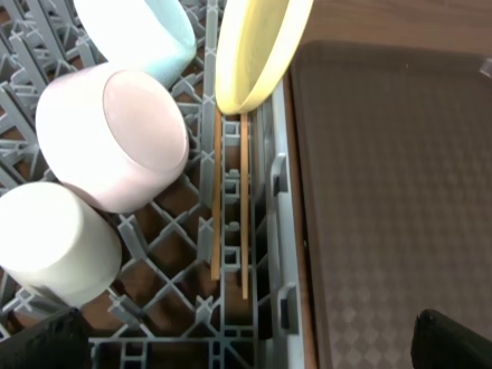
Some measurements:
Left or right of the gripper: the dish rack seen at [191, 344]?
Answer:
left
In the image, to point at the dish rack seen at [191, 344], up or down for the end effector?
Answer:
down
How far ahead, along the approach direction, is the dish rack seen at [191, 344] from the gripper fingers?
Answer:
144 mm
